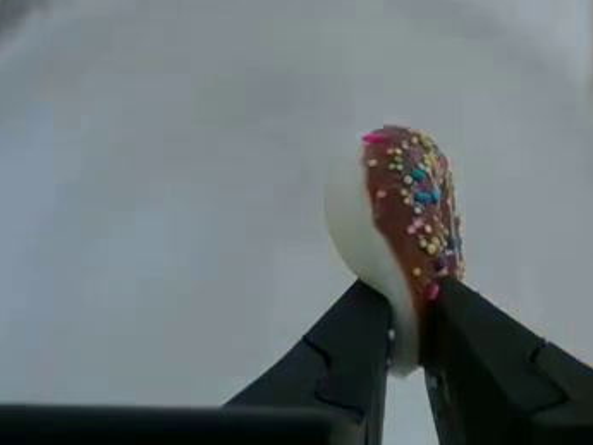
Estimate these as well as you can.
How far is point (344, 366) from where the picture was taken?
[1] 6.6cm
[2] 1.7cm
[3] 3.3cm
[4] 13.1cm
1
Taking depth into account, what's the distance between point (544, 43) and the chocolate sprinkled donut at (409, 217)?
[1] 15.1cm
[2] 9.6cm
2
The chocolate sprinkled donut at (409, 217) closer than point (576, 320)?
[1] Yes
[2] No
1
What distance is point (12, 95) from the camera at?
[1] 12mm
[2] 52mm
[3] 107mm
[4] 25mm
3
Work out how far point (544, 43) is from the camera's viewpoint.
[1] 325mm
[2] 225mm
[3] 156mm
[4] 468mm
3
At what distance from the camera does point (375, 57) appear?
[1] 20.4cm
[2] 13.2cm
2
